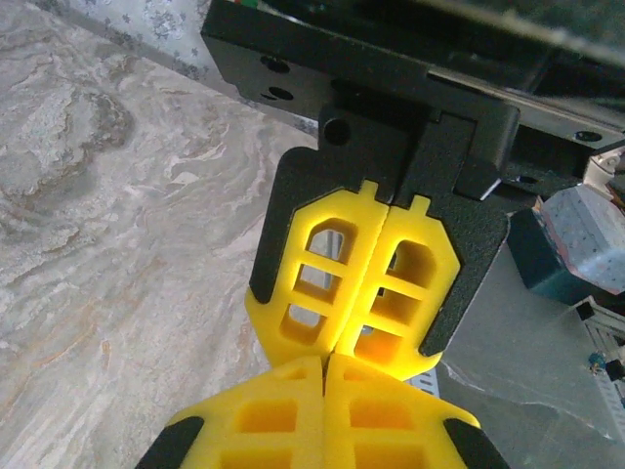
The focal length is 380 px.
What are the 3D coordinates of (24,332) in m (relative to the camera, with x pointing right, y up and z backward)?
(-0.225, -0.077, -0.298)

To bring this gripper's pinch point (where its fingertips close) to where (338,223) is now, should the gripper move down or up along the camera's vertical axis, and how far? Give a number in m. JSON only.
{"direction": "up", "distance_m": 0.037}

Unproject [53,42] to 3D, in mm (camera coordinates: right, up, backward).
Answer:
(-345, 258, -509)

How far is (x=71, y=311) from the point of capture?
0.324m

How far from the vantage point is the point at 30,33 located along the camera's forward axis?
1.632 feet

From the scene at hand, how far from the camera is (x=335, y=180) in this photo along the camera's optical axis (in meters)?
0.092

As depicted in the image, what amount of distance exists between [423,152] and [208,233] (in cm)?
38.3

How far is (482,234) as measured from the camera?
89mm

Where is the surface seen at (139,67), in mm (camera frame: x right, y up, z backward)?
(-253, 246, -562)

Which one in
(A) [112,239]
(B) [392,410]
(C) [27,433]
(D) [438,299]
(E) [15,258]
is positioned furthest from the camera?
(A) [112,239]

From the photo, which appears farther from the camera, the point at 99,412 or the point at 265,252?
the point at 99,412

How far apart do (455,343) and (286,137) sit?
405 mm

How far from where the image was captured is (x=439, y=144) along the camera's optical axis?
0.083 m

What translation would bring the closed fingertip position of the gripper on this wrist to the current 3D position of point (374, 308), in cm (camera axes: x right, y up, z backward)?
(1.5, 1.5, -0.8)

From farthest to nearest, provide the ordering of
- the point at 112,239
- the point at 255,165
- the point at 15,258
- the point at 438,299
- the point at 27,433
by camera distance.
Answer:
1. the point at 255,165
2. the point at 112,239
3. the point at 15,258
4. the point at 27,433
5. the point at 438,299

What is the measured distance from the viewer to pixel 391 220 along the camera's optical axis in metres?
0.092

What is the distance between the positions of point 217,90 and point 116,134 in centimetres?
22.5

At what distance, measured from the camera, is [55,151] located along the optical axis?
41.0 cm

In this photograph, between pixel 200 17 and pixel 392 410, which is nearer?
pixel 392 410

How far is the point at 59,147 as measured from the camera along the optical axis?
415 mm

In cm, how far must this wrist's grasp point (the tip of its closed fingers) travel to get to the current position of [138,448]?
26.5

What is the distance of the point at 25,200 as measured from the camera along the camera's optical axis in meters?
0.364

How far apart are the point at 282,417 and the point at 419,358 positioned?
0.141 ft

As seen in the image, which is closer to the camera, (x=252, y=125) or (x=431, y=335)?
(x=431, y=335)

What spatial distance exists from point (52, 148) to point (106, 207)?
94 mm

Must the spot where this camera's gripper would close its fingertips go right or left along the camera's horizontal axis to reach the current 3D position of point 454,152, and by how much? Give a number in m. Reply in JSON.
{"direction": "right", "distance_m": 0.030}

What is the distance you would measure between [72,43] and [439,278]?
62.7 centimetres
